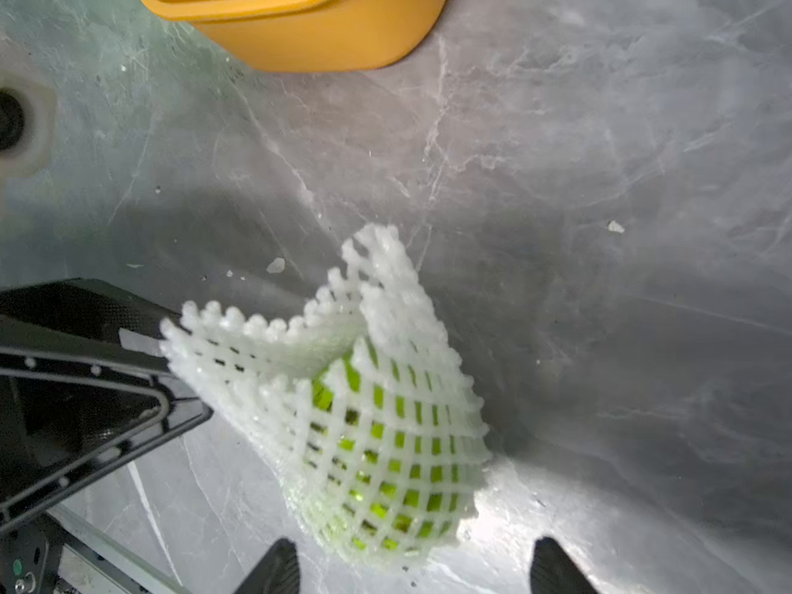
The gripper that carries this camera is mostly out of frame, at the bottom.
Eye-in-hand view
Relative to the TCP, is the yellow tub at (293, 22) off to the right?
Nope
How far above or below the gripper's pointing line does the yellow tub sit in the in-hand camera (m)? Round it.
0.12 meters up
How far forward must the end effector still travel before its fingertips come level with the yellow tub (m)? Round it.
0.15 meters
